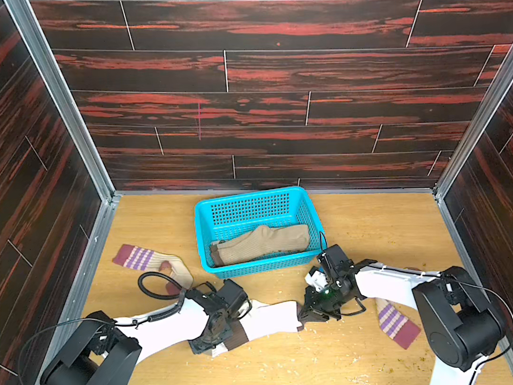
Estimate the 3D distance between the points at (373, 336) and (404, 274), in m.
0.362
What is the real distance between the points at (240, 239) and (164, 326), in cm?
53.5
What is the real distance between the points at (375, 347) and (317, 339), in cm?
14.7
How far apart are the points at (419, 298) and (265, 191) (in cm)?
67.7
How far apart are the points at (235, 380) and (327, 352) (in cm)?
23.9
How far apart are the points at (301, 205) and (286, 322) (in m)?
0.367
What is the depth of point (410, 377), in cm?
84.1
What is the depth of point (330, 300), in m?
0.826
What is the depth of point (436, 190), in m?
1.250
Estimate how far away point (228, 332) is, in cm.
81.8
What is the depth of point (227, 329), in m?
0.819
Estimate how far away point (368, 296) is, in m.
0.704
